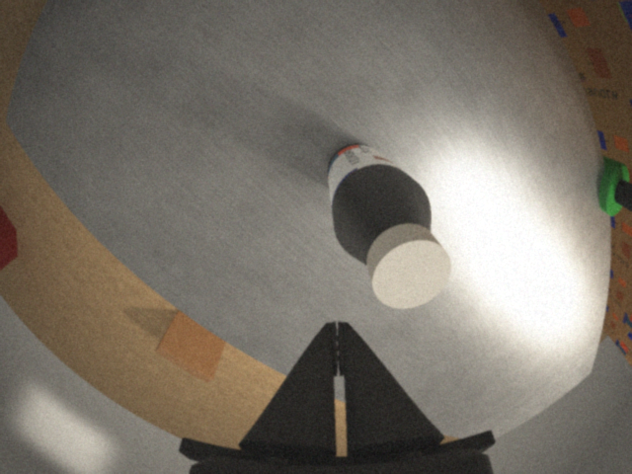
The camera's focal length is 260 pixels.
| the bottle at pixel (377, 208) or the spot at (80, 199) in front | The bottle at pixel (377, 208). |
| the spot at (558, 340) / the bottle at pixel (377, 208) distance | 658 millimeters. |
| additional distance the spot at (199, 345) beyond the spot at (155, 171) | 1068 millimeters. |
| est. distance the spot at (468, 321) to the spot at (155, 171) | 450 millimeters. |
